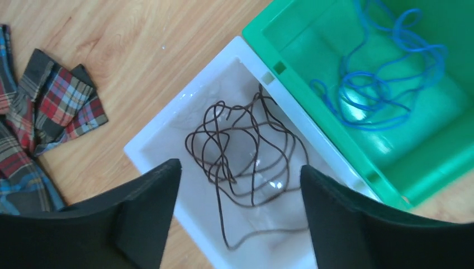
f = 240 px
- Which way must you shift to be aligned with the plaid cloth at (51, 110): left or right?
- Going by the photo, left.
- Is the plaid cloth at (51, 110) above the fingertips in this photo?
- Yes.
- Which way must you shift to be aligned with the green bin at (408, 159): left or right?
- Going by the photo, right.
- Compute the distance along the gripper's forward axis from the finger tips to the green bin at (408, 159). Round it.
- The green bin at (408, 159) is 4 cm ahead.
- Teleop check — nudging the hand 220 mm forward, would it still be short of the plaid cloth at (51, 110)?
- No.
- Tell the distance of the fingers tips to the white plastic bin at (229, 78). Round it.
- That's about 7 cm.
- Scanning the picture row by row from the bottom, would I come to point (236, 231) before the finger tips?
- Yes.
